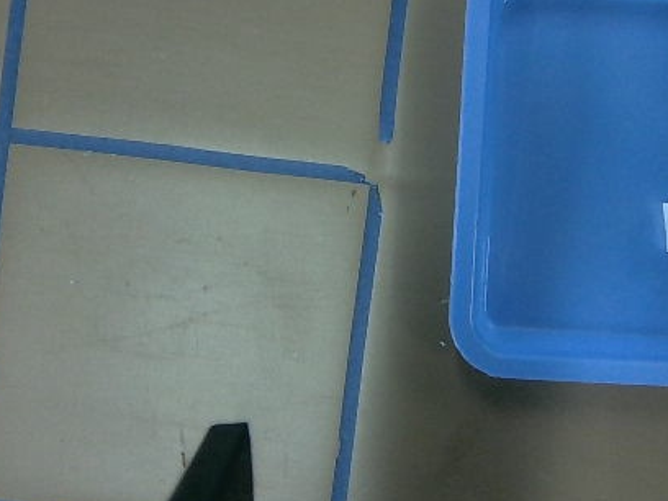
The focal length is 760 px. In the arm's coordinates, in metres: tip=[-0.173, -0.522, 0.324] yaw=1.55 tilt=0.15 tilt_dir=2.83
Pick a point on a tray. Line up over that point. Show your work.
Tray: pixel (621, 90)
Going straight down, the gripper lands at: (430, 261)
Error right in the image ≈ 0.125 m
Error up in the image ≈ 0.108 m
Image right, in the arm's axes = (cos(yaw), sin(yaw)) = (cos(1.55), sin(1.55)) = (0.021, 1.000)
Image up, in the arm's axes = (-sin(yaw), cos(yaw)) = (-1.000, 0.021)
Move = error right * image right + error up * image up = 0.125 * (0.021, 1.000) + 0.108 * (-1.000, 0.021) = (-0.105, 0.127) m
New position = tip + move = (-0.173, -0.522) + (-0.105, 0.127) = (-0.278, -0.395) m
Distance to move = sqrt((-0.105)^2 + 0.127^2) = 0.165 m
Lined up already (within 0.02 m)? 0.165 >= 0.02, so no
